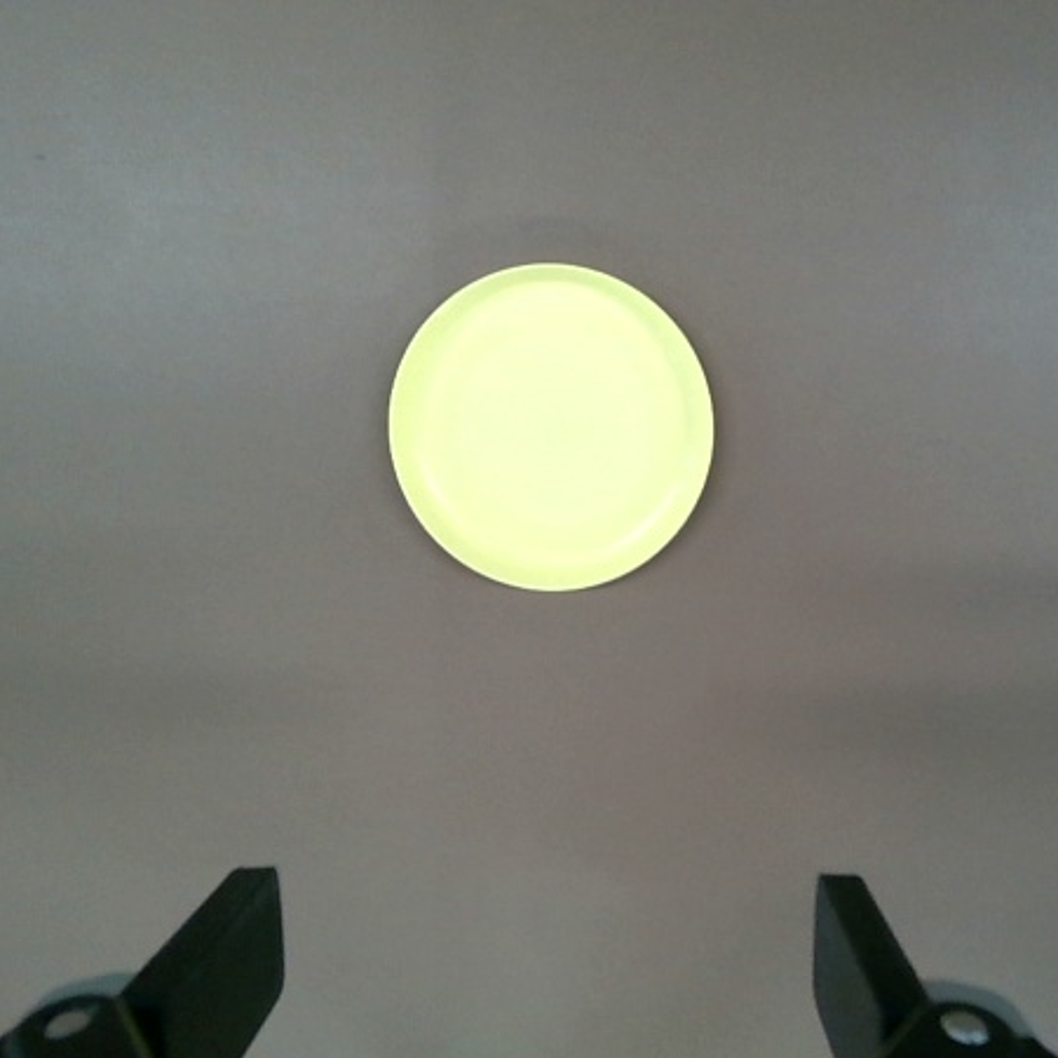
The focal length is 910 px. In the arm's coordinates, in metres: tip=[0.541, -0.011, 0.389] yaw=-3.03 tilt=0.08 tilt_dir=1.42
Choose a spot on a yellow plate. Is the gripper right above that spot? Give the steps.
Yellow plate: at (552, 432)
Going straight down, the gripper lands at: (606, 541)
Error right in the image ≈ -0.030 m
Error up in the image ≈ 0.065 m
Image right, in the arm's axes = (cos(yaw), sin(yaw)) = (cos(-3.03), sin(-3.03)) = (-0.994, -0.111)
Image up, in the arm's axes = (-sin(yaw), cos(yaw)) = (0.111, -0.994)
Move = error right * image right + error up * image up = -0.030 * (-0.994, -0.111) + 0.065 * (0.111, -0.994) = (0.037, -0.061) m
Goal = tip + move = (0.541, -0.011) + (0.037, -0.061) = (0.578, -0.072) m
Length of the move = sqrt(0.037^2 + (-0.061)^2) = 0.071 m
Lined up (within 0.02 m)? 0.071 >= 0.02, so no
